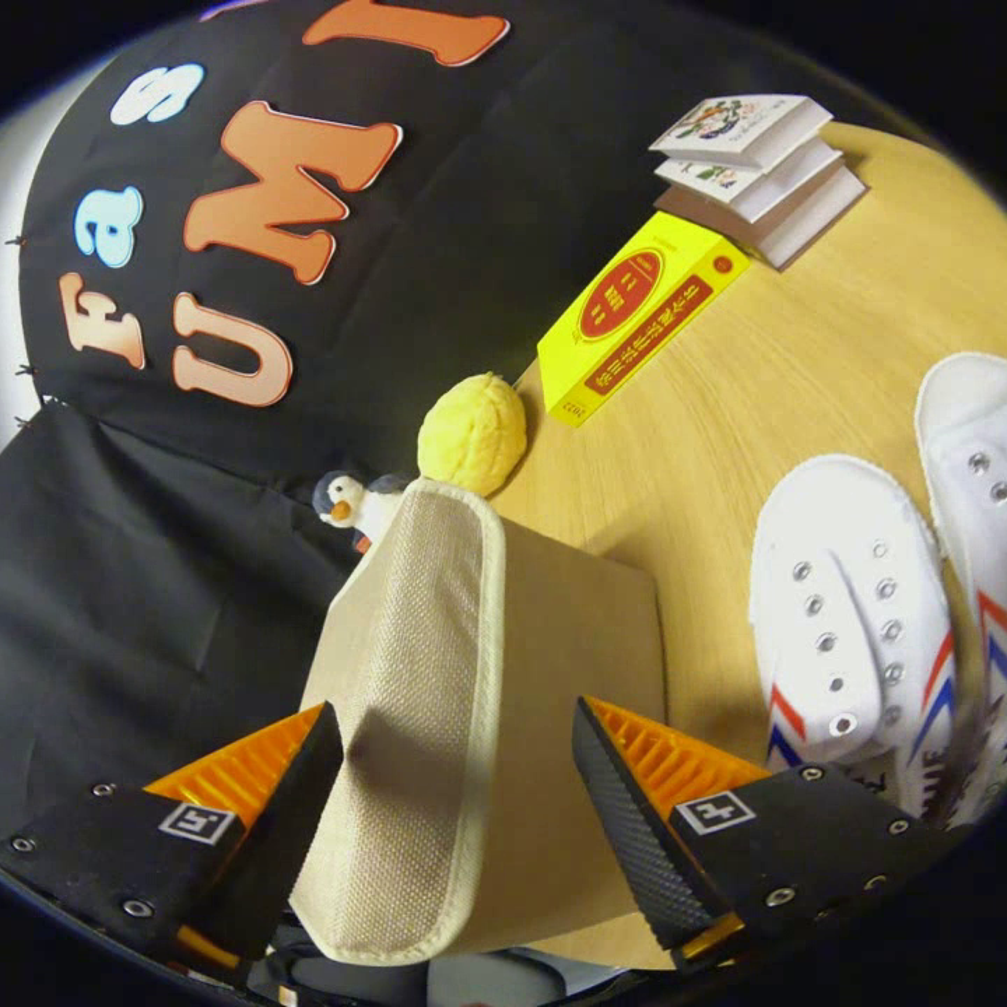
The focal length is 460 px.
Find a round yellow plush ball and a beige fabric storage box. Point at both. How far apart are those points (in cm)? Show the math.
Round yellow plush ball: pixel (470, 435), depth ≈ 50.5 cm
Beige fabric storage box: pixel (488, 624), depth ≈ 17.6 cm
Difference across the image ≈ 15.6 cm
Depth difference = 50.5 - 17.6 = 32.9 cm
Total distance = √(difference across the image² + depth difference²) = √(15.6² + 32.9²) = 36.4 cm
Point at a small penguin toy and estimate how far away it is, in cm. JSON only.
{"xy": [353, 505], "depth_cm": 74.1}
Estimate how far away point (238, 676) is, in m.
1.001
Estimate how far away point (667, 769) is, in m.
0.090
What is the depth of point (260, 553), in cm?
120.1
